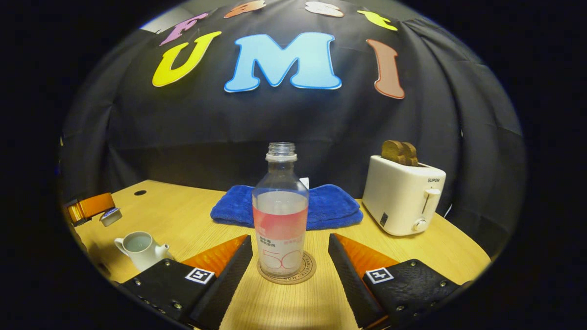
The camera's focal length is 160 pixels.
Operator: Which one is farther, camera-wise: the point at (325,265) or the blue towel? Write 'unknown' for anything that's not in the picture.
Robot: the blue towel
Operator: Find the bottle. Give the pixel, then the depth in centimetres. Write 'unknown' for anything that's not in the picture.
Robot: (281,214), 13.0cm
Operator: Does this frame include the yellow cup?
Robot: no
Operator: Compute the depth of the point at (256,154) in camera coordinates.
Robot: roughly 46.0cm
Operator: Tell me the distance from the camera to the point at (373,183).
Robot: roughly 36.7cm
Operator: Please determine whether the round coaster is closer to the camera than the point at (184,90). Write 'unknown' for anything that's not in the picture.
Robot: yes
